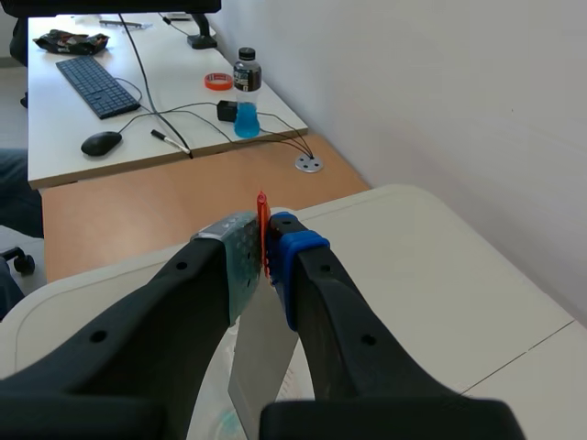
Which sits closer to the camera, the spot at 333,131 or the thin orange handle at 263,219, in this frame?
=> the thin orange handle at 263,219
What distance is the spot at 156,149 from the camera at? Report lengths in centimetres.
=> 88.9 centimetres
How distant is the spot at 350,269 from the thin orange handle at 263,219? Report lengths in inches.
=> 11.9 inches
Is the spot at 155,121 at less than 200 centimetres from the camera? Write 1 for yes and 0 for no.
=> 1
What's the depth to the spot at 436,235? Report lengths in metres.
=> 0.468 metres
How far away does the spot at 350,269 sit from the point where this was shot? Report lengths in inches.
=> 16.3 inches
